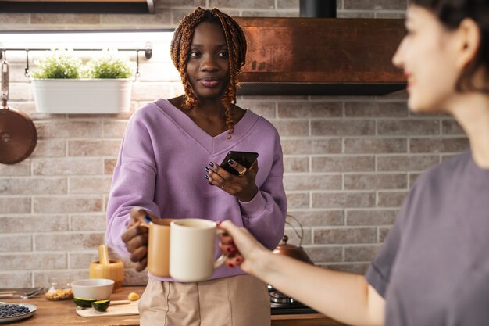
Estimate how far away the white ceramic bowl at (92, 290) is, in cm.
235.9
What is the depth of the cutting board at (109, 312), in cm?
227.9
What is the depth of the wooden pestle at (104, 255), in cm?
261.1
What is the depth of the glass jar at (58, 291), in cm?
254.3
